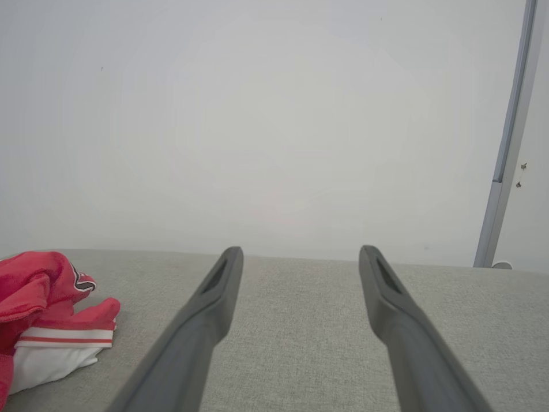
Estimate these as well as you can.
Depth order question: does the surface at column 391, row 77 come after the surface at column 153, row 77 going away from the camera?
Answer: No
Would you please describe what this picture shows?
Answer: Two grey gripper fingers reach over a grey, fabric-like surface with a crumpled red and white cloth item at the left, in front of a plain pale wall with a grey metal strip at the right.
Going by depth from the camera, is the pale wall seen at column 272, row 113 the nearer one relative to the surface at column 35, row 264?
Answer: No
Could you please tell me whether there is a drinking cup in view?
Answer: No, there isn't.
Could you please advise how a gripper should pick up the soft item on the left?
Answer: Pinch a raised fold of the fabric gently between the fingers and lift it slowly.
The grey metal post seen at column 508, row 142 from the pale wall seen at column 272, row 113, distance? Give it in millimeters.
Answer: 463 mm
